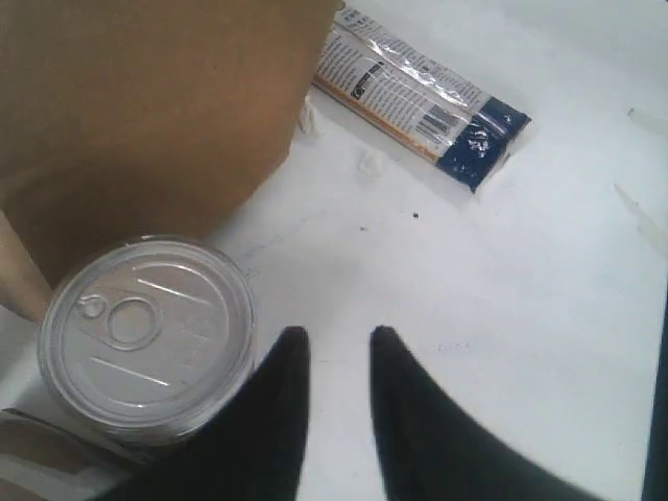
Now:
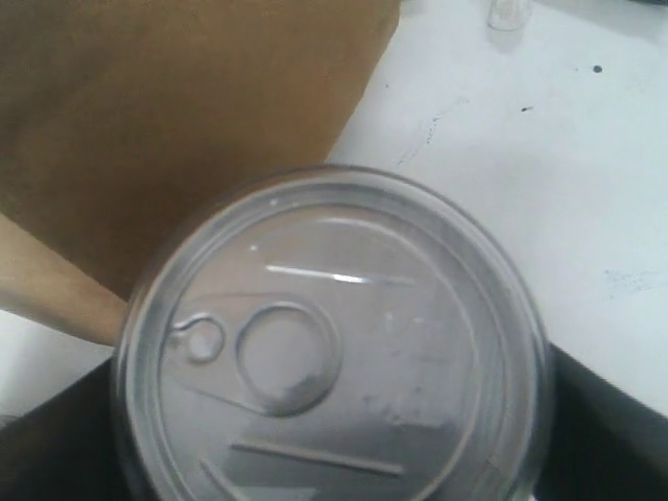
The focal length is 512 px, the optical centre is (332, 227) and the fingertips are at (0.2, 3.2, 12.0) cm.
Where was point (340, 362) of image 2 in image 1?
[159, 332]
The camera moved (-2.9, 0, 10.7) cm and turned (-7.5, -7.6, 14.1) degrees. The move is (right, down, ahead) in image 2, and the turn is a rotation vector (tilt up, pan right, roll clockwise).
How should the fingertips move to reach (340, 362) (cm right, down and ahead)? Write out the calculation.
Same point in image 1: (159, 332)
Lens distortion: small
With the camera's turn undone = (159, 332) rotated by (7.5, 7.6, -14.1) degrees = (255, 291)
Parallax in x = 255 - 340 = -85 px
Pixels from centre = 255 - 332 = -77 px
Depth = (focal length * move right - pixels from centre * move ahead) / parallax = (512 * (-2.9) - (-77) * 10.7) / (-85) = (-1484.8 - (-823.9)) / (-85) = -660.9 / (-85) = 7.8 cm
Right of the camera = (x - centre x) * depth / focal length = (340 - 332) * 7.8 / 512 = 0.1 cm
Down from the camera = (y - centre y) * depth / focal length = (362 - 227) * 7.8 / 512 = 2.1 cm
From the fingertips = (right, down, depth) - fingertips = (0.1, 2.1, 7.8) - (0.2, 3.2, 12.0) = (-0.1, -1.1, -4.2) cm
Between the fingers? no
